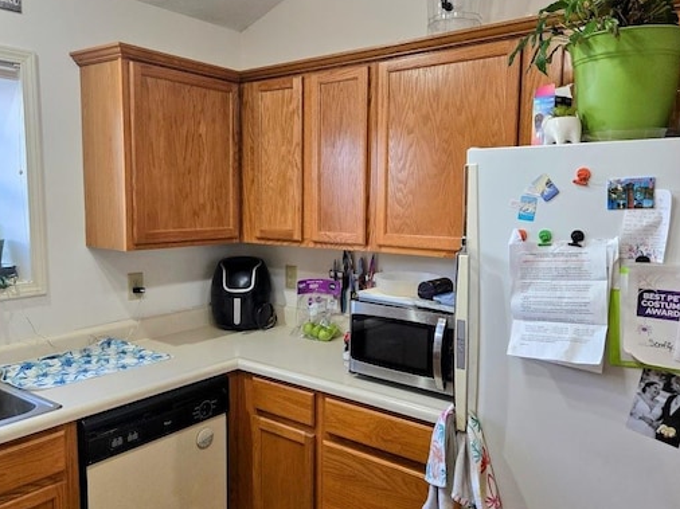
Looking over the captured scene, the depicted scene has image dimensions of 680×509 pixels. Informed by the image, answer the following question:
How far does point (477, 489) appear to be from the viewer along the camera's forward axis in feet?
4.69

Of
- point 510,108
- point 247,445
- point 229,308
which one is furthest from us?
point 229,308

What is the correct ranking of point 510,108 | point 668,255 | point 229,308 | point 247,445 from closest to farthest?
point 668,255, point 510,108, point 247,445, point 229,308

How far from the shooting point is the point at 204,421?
6.88 feet

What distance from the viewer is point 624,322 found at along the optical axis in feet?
4.00

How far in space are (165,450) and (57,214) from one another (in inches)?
40.7

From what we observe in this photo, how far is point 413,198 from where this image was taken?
6.80ft

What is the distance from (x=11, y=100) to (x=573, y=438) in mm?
2200

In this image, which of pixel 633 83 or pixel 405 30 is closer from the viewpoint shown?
pixel 633 83

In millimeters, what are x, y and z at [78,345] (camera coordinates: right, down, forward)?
(-1082, 378, 2300)

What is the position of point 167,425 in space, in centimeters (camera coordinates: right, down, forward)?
(-61, 60, 195)

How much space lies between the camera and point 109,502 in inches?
70.9

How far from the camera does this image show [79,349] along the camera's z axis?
229 cm

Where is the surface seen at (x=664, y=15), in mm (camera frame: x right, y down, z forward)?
(750, -553, 1311)

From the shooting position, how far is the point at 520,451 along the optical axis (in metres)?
1.40

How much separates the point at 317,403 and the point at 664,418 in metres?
1.13

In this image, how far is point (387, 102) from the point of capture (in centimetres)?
212

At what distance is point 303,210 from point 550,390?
1357mm

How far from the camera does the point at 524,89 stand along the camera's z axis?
1815 millimetres

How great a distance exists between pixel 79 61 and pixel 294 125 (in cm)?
89

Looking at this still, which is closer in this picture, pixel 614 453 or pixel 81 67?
pixel 614 453

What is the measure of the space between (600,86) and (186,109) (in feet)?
5.33

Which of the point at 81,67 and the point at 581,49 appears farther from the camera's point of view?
the point at 81,67
